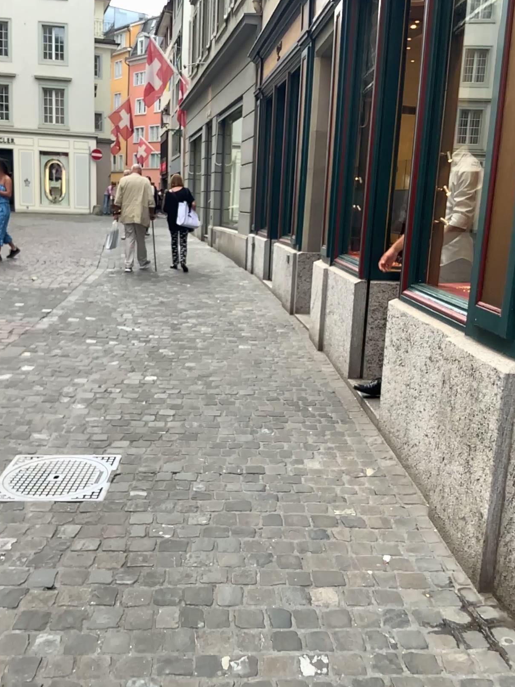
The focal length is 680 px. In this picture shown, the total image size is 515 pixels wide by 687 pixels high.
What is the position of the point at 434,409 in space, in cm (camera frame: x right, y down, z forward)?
(73, 27, 282)

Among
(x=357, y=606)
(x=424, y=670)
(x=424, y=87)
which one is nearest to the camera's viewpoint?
(x=424, y=670)

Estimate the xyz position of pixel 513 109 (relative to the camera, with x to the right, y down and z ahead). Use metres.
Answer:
(0.83, -0.76, 2.21)

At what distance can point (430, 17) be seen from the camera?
3275 millimetres

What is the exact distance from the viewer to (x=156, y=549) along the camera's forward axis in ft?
8.26

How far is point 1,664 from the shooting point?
1899mm

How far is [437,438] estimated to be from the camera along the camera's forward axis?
9.05 ft

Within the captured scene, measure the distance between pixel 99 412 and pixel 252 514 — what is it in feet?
5.02

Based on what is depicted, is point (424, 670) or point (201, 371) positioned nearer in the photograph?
point (424, 670)

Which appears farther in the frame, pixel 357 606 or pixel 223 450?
pixel 223 450

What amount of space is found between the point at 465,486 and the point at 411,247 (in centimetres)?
147

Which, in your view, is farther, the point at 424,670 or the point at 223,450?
the point at 223,450

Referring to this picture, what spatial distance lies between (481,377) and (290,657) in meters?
1.08

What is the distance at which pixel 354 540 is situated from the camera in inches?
104

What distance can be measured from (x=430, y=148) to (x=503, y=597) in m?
2.13

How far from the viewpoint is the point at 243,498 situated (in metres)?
2.96

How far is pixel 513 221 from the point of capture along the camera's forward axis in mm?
2242

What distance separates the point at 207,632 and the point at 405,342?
1771mm

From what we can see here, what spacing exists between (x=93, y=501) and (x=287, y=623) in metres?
1.11

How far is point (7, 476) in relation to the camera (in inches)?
121

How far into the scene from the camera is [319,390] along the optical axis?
462 cm

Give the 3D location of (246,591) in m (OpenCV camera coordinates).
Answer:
(-0.04, 0.82, 2.28)

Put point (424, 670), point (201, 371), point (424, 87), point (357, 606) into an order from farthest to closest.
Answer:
point (201, 371) → point (424, 87) → point (357, 606) → point (424, 670)
